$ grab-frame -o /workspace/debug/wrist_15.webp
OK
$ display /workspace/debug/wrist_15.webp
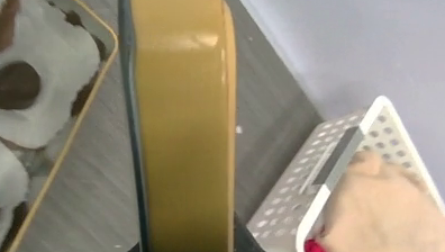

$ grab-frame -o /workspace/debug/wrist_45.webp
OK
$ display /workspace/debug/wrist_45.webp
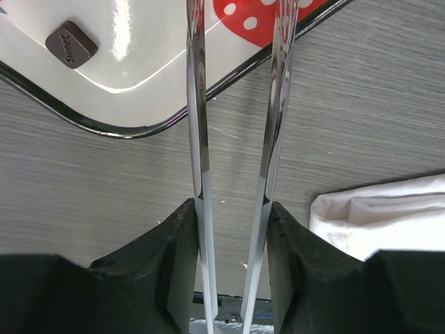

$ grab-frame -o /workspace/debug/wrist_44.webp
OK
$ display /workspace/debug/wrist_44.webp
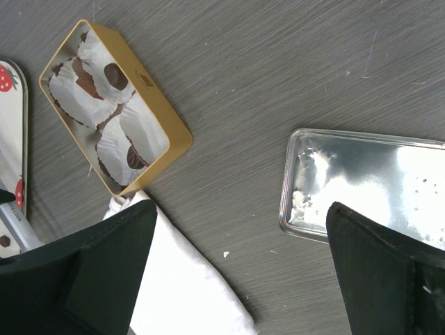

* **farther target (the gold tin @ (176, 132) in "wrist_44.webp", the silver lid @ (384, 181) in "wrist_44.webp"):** gold tin
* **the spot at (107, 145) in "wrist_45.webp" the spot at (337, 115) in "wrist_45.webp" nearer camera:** spot at (337, 115) in "wrist_45.webp"
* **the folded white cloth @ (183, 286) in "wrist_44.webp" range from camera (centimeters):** 40
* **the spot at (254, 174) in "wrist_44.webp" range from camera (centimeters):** 36
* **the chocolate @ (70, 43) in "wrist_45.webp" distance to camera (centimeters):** 15
